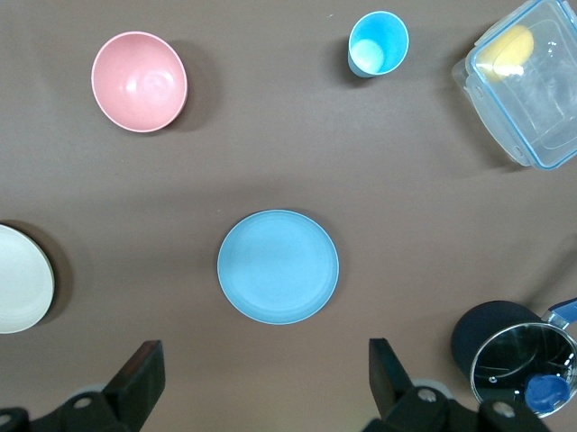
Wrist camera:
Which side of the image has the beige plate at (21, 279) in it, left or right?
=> left
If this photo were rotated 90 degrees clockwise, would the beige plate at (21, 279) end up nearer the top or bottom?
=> top
